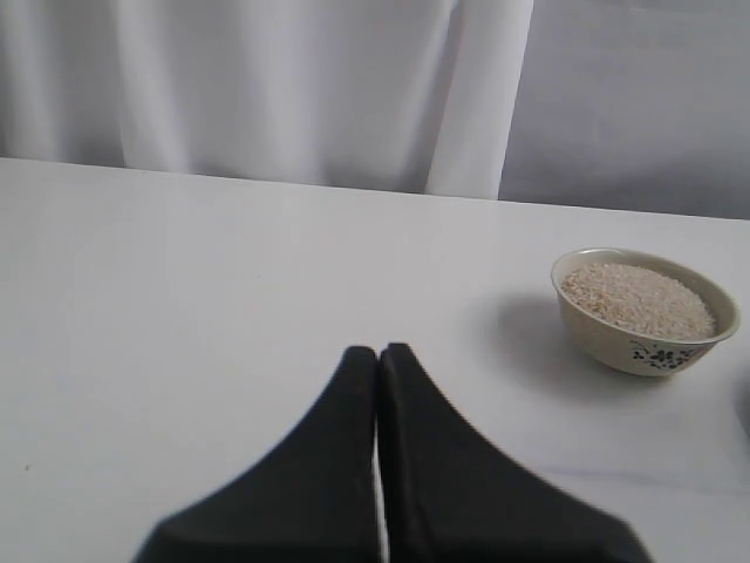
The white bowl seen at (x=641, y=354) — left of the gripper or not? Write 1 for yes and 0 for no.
0
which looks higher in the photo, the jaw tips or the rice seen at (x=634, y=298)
In the photo, the rice seen at (x=634, y=298) appears higher than the jaw tips.
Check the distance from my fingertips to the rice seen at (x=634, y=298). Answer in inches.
14.3 in in a straight line.
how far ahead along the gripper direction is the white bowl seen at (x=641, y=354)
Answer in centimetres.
23.4 cm ahead.
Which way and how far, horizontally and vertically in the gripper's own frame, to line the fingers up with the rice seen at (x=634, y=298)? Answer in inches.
The sideways and vertical offset from the gripper's axis to the rice seen at (x=634, y=298) is 7.5 in right and 4.3 in down.
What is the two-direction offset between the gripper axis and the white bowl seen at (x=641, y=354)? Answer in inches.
The gripper should go 6.9 in right and 4.8 in down.
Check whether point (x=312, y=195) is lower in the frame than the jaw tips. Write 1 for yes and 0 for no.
0.
